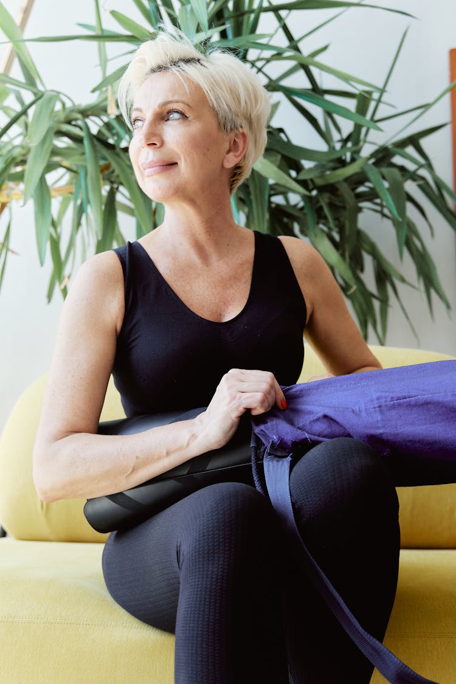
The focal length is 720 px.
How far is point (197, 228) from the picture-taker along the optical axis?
1.18m

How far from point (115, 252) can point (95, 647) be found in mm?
572

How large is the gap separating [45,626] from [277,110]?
182cm

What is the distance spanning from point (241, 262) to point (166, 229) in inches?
5.3

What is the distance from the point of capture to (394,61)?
200 centimetres

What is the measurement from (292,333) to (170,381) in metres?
0.22

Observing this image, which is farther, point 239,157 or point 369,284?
point 369,284

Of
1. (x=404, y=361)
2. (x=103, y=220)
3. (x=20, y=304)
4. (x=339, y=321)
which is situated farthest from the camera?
(x=20, y=304)

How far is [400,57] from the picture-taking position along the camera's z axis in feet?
7.63

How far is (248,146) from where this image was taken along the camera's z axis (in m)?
1.22

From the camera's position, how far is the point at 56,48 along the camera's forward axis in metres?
2.30

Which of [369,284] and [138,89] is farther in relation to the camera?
[369,284]

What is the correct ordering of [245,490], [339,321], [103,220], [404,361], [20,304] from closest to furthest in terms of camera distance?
[245,490]
[339,321]
[404,361]
[103,220]
[20,304]

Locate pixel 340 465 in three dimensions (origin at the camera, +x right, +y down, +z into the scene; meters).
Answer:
(0.13, 0.14, 0.81)

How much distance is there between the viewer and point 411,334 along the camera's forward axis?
2348 mm

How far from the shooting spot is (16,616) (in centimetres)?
96

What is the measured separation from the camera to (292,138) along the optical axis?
7.61 ft

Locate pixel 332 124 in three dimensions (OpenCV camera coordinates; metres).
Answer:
(0.33, -0.69, 2.29)

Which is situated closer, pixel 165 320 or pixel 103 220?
pixel 165 320

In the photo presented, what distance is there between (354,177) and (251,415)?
4.43 feet

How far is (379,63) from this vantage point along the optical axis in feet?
7.65

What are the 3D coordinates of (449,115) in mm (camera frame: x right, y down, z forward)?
(717, -734, 2320)

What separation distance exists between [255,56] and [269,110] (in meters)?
1.16
